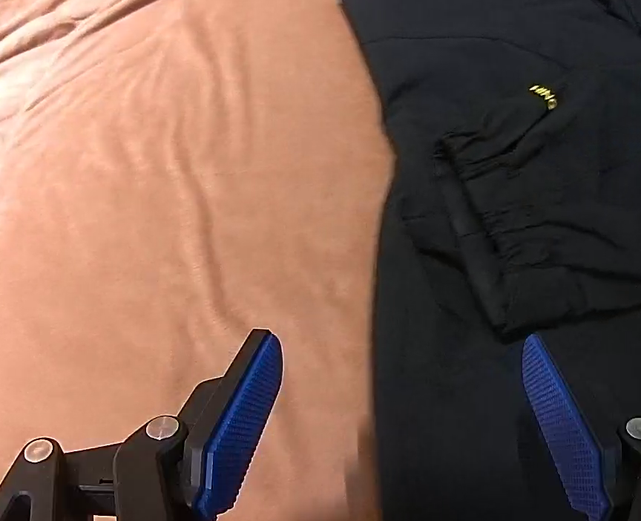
What's the camera depth reading for point (369, 212)?
24.6 cm
Say the depth of point (276, 310).
22.6 cm
which one closer to camera, point (404, 214) or point (157, 83)?
Point (404, 214)
Verify: point (181, 8) has smaller depth from the camera than point (51, 165). Return a boolean.
False
